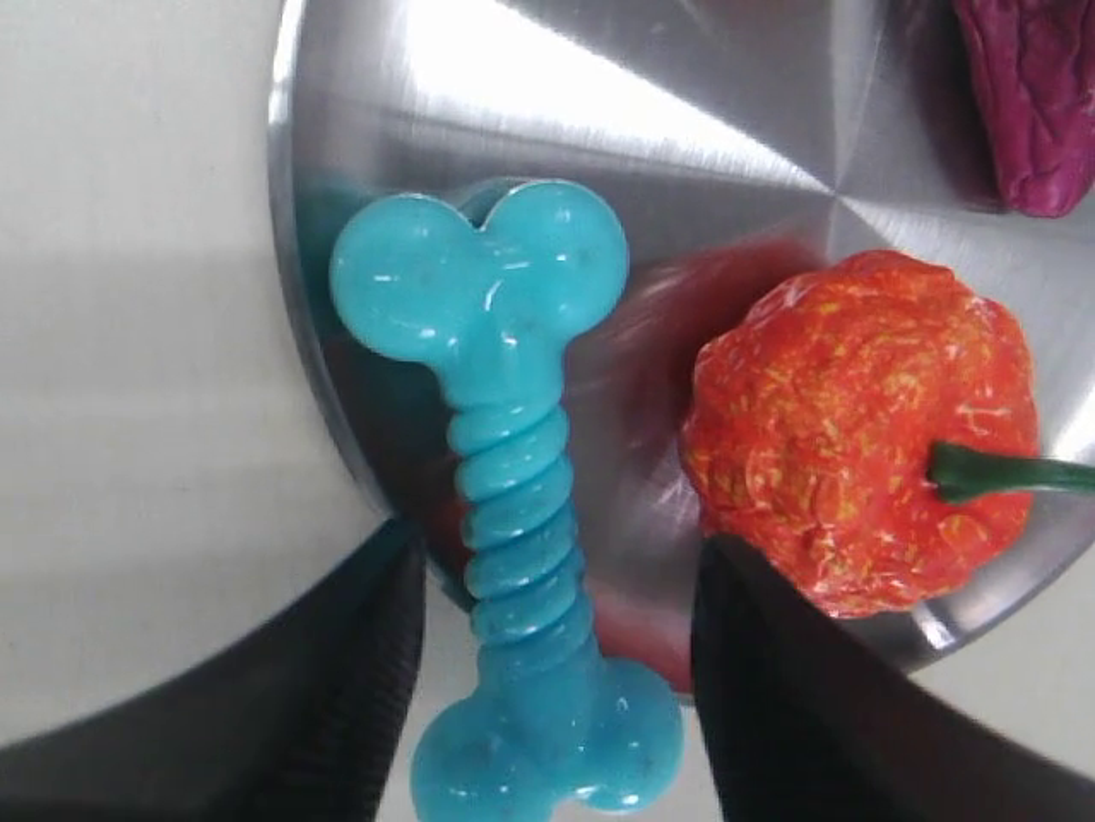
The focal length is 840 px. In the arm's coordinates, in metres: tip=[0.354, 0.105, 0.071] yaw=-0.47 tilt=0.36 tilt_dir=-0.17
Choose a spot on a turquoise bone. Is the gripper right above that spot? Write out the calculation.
Turquoise bone: at (514, 497)
Spot straight below the gripper: (463, 488)
Offset right in the picture ≈ 0.009 m
Offset up in the picture ≈ -0.001 m
Picture right, in the arm's axes = (cos(yaw), sin(yaw)) = (cos(-0.47), sin(-0.47)) = (0.892, -0.453)
Picture up, in the arm's axes = (-sin(yaw), cos(yaw)) = (0.453, 0.892)
Move = offset right × picture right + offset up × picture up = 0.009 × (0.892, -0.453) + (-0.001) × (0.453, 0.892) = (0.008, -0.005) m
New position = tip + move = (0.354, 0.105) + (0.008, -0.005) = (0.362, 0.100) m
Length of the move = √(0.008² + (-0.005)²) = 0.009 m
Lined up (within 0.02 m)? 0.009 < 0.02, so yes
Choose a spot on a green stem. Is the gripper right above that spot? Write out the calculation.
Green stem: at (984, 473)
Spot straight below the gripper: (463, 488)
Offset right in the picture ≈ 0.095 m
Offset up in the picture ≈ 0.005 m
Picture right, in the arm's axes = (cos(yaw), sin(yaw)) = (cos(-0.47), sin(-0.47)) = (0.892, -0.453)
Picture up, in the arm's axes = (-sin(yaw), cos(yaw)) = (0.453, 0.892)
Move = offset right × picture right + offset up × picture up = 0.095 × (0.892, -0.453) + 0.005 × (0.453, 0.892) = (0.087, -0.039) m
New position = tip + move = (0.354, 0.105) + (0.087, -0.039) = (0.441, 0.066) m
Length of the move = √(0.087² + (-0.039)²) = 0.095 m
Lined up (within 0.02 m)? 0.095 ≥ 0.02, so no
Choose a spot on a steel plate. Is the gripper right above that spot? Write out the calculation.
Steel plate: at (514, 105)
Spot straight below the gripper: (463, 488)
Offset right in the picture ≈ 0.019 m
Offset up in the picture ≈ 0.073 m
Picture right, in the arm's axes = (cos(yaw), sin(yaw)) = (cos(-0.47), sin(-0.47)) = (0.892, -0.453)
Picture up, in the arm's axes = (-sin(yaw), cos(yaw)) = (0.453, 0.892)
Move = offset right × picture right + offset up × picture up = 0.019 × (0.892, -0.453) + 0.073 × (0.453, 0.892) = (0.050, 0.057) m
New position = tip + move = (0.354, 0.105) + (0.050, 0.057) = (0.404, 0.162) m
Length of the move = √(0.050² + 0.057²) = 0.076 m
Lined up (within 0.02 m)? 0.076 ≥ 0.02, so no
